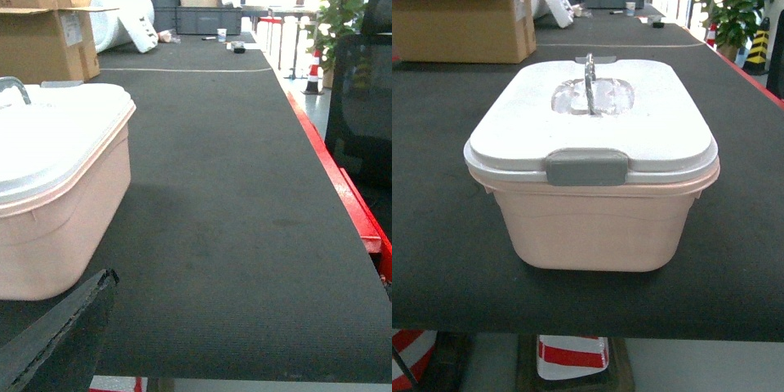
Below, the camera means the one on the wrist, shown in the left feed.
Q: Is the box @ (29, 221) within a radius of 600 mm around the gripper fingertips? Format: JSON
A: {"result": true}
